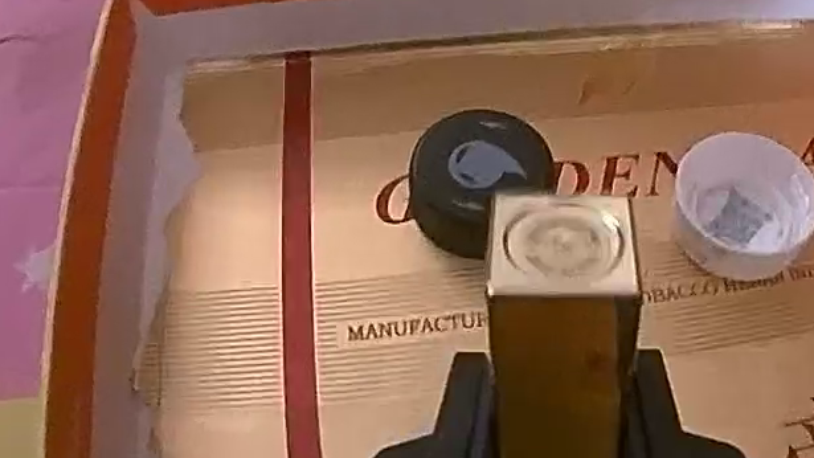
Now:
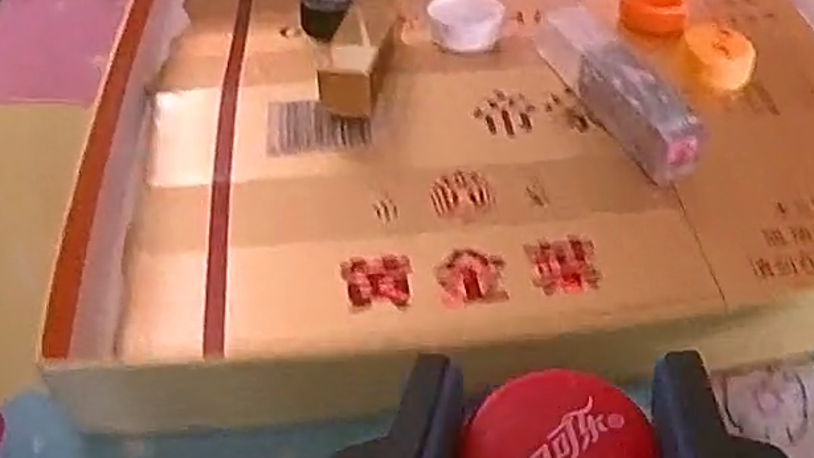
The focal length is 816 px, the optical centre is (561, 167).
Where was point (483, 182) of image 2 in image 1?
out of view
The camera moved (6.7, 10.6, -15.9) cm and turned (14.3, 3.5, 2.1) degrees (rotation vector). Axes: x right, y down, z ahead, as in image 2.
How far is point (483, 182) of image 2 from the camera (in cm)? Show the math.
Same point in image 1: out of view, so can't triangulate
Estimated depth ≈ 26.2 cm
